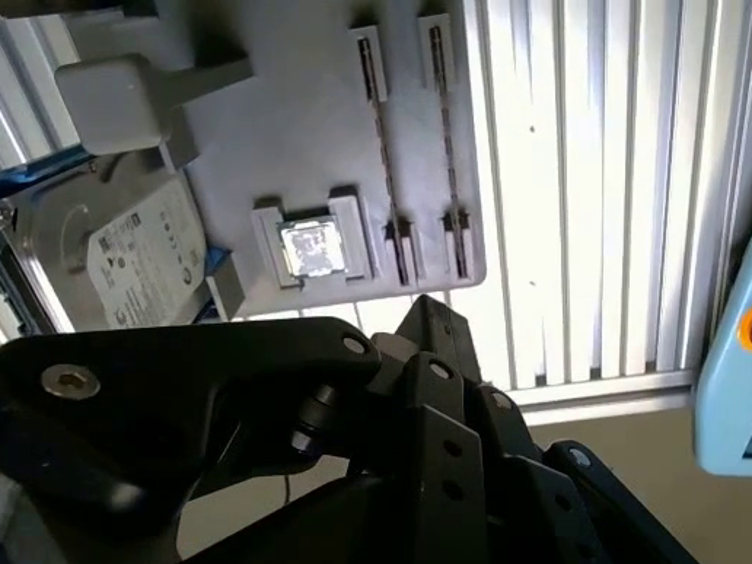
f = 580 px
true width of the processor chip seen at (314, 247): 1.4 in.
